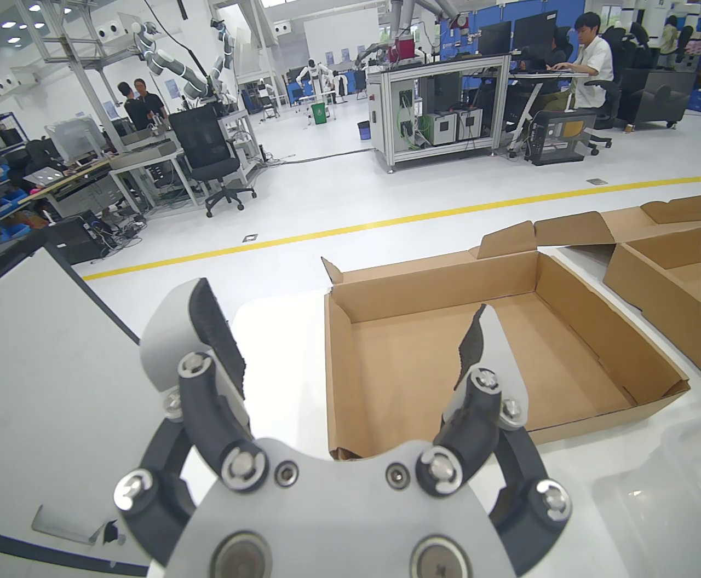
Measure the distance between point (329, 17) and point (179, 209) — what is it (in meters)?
5.013

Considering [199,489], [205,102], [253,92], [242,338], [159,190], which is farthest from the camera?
[253,92]

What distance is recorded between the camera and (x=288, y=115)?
5.833 metres

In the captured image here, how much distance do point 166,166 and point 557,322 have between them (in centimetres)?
438.1

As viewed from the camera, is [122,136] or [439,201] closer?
[439,201]

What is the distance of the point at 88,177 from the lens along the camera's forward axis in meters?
2.825

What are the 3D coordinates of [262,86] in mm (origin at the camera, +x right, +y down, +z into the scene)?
(-1747, -4587, 5640)

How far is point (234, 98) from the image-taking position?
11.835ft

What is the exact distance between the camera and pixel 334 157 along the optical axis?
142.40 inches

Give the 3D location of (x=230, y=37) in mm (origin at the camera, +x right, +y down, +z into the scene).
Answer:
(-1433, -3315, 3176)

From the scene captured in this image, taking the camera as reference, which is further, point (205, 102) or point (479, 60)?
point (205, 102)

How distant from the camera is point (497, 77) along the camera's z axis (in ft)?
8.063

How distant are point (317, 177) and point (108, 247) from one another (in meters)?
2.477

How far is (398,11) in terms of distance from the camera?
2.468 meters

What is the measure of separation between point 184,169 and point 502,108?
370.3cm

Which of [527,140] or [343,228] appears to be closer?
[343,228]

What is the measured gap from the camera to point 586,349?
0.304 metres

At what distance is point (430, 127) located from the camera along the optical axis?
274.5cm

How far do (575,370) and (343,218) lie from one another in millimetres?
2151

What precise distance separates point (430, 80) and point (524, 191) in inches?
67.48

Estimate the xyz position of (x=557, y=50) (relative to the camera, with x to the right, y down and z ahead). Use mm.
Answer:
(2100, -2339, 2247)

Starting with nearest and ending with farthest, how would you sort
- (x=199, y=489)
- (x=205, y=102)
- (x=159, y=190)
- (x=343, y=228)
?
1. (x=199, y=489)
2. (x=343, y=228)
3. (x=205, y=102)
4. (x=159, y=190)

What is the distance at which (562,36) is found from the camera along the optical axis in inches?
85.94
